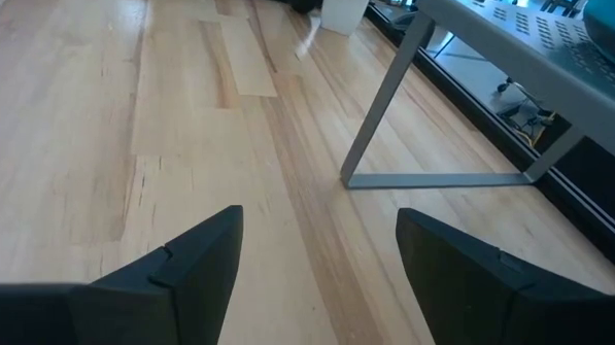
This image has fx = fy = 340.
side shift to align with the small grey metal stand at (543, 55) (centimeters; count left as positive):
-8.3
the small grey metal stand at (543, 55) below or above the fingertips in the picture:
above
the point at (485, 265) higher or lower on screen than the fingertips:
lower
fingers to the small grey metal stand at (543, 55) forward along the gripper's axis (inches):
1.5
